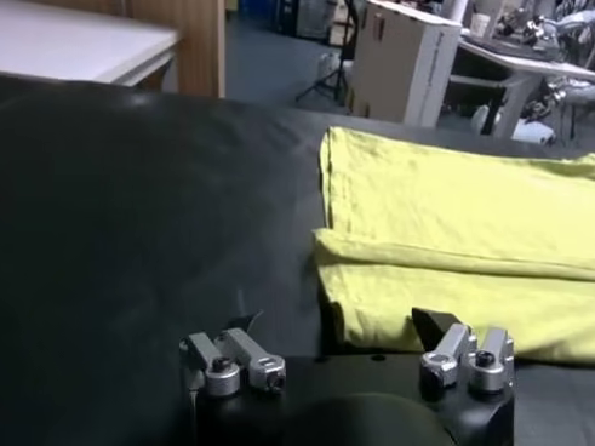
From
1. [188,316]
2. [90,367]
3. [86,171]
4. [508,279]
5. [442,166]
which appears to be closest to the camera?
[90,367]

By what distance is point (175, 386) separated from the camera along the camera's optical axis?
0.654ft

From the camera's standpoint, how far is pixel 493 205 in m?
0.391

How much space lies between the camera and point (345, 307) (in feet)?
0.780

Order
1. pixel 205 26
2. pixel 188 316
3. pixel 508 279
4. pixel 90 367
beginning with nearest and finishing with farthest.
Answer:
pixel 90 367 → pixel 188 316 → pixel 508 279 → pixel 205 26

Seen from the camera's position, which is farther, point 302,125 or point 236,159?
point 302,125

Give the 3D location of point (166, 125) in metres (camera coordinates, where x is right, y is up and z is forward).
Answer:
(-0.149, 0.111, 0.466)

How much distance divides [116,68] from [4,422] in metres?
0.635

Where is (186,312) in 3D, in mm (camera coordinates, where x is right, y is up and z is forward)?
(-65, -52, 239)

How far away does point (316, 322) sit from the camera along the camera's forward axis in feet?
0.794

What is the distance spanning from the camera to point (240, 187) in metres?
0.369

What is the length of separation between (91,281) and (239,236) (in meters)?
0.101

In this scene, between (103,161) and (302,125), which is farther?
(302,125)

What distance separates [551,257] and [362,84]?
1410mm

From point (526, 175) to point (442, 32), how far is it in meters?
0.766

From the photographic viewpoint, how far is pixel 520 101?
141.0cm

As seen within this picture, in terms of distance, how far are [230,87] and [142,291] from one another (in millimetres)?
3271

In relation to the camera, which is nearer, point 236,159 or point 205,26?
point 236,159

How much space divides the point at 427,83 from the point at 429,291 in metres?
1.024

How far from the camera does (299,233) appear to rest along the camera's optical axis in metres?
0.318

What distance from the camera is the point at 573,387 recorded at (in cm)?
21.9

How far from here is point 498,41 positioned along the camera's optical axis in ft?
5.022

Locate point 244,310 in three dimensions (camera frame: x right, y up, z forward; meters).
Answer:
(-0.032, -0.053, 0.245)
